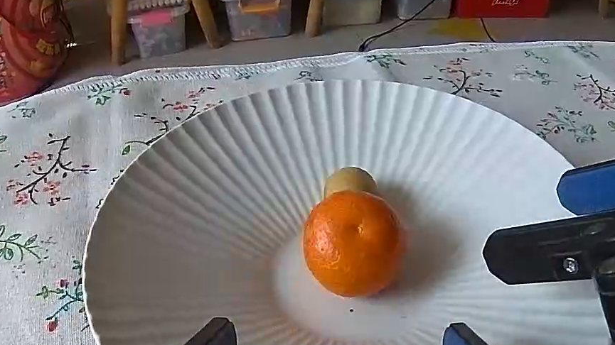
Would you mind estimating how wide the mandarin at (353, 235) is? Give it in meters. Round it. 0.04 m
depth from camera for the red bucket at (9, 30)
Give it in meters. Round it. 0.91 m
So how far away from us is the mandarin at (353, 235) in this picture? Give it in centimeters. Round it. 20 cm
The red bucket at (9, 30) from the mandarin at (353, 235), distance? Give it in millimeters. 1072 mm
